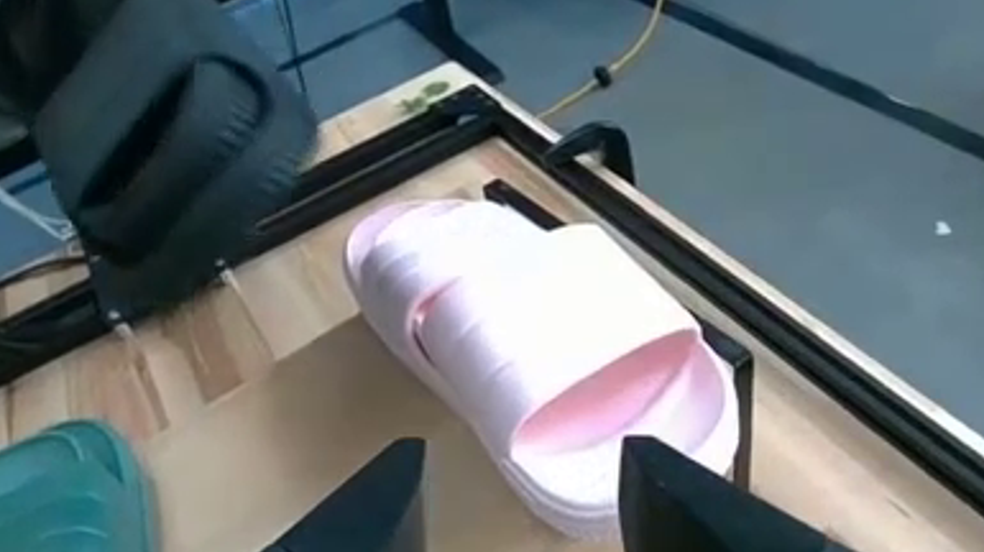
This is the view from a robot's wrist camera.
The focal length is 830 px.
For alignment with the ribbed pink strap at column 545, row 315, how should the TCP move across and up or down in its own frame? Right by 1.0in, down by 2.2in.
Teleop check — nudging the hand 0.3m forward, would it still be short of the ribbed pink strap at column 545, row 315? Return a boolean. False
